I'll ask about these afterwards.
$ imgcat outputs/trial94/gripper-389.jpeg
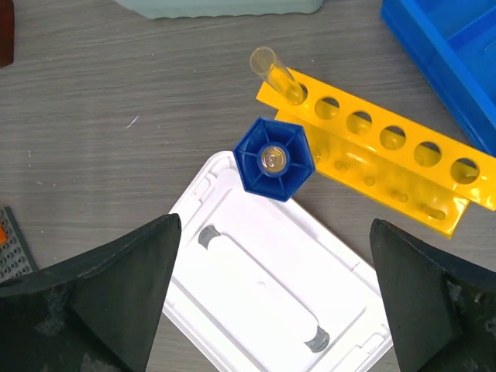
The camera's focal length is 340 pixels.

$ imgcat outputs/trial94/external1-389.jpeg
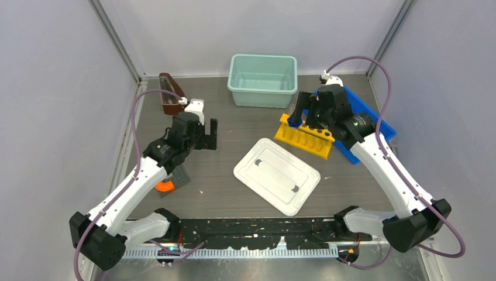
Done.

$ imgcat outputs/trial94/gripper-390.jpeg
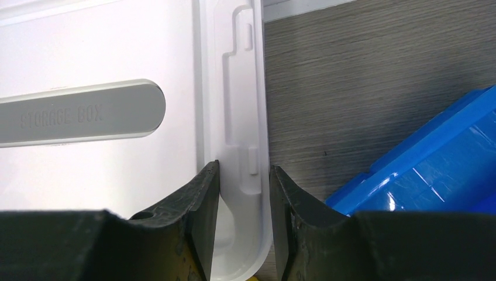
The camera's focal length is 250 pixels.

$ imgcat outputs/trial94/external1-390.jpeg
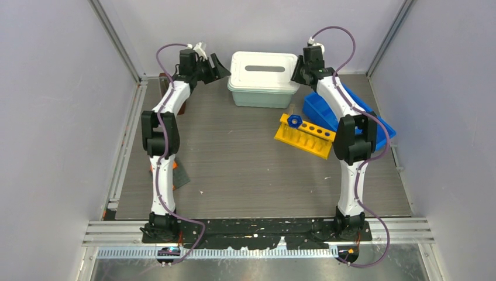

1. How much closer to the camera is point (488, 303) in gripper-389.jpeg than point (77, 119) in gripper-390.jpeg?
0.113 m.
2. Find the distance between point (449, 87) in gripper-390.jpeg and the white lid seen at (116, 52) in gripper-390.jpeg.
0.306 m.
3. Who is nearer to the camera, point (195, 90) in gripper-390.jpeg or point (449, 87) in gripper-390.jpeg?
Point (195, 90) in gripper-390.jpeg.
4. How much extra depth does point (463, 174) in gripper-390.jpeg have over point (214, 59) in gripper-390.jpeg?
0.097 m.
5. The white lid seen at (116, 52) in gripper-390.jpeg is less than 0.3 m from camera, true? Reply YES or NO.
YES.
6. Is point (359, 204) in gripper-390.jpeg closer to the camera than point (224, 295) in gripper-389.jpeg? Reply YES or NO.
YES.
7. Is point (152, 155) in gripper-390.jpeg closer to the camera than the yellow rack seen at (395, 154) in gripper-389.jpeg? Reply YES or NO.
YES.
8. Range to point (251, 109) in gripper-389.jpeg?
0.419 m.
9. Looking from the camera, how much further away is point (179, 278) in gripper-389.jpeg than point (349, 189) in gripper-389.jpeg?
0.069 m.
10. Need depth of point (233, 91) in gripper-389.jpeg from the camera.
0.427 m.
